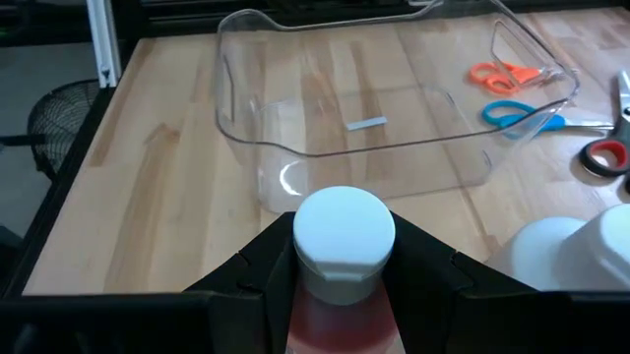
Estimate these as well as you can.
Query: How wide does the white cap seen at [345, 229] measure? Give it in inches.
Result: 1.1in
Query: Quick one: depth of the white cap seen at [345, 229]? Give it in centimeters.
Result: 8.8cm
